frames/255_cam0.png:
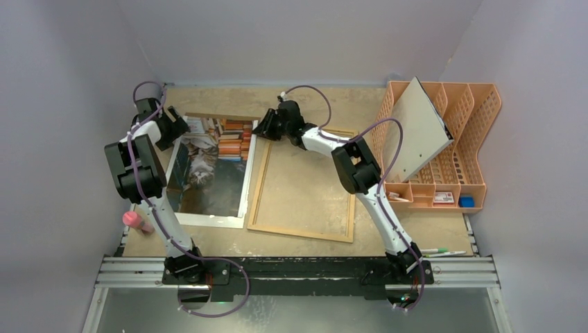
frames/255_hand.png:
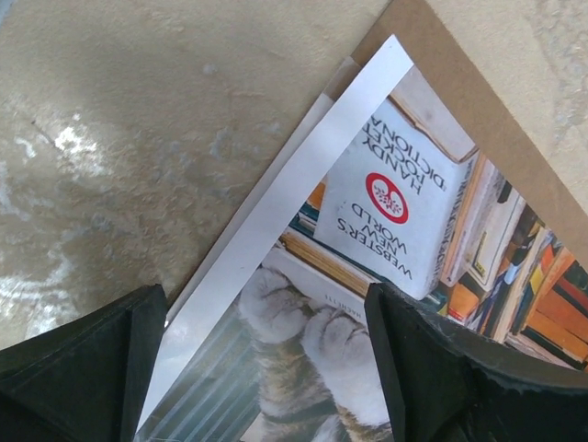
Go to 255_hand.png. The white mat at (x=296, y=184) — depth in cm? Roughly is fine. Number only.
16

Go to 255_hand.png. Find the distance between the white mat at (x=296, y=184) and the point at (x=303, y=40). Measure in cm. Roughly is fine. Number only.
5

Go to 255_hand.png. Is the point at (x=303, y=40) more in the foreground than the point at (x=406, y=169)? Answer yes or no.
yes

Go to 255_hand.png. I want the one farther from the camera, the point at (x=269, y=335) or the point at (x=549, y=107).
point at (x=549, y=107)

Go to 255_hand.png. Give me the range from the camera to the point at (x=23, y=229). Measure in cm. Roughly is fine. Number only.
13

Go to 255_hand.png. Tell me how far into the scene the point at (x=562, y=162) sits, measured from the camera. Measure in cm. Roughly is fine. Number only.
21

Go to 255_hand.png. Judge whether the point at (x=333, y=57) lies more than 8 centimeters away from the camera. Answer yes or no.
yes

